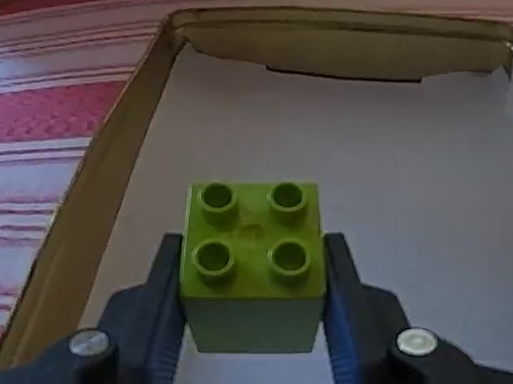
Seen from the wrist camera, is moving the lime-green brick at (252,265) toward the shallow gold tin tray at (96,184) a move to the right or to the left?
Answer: left
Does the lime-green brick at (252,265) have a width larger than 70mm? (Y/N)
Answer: N
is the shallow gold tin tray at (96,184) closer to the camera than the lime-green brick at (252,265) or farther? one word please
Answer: farther
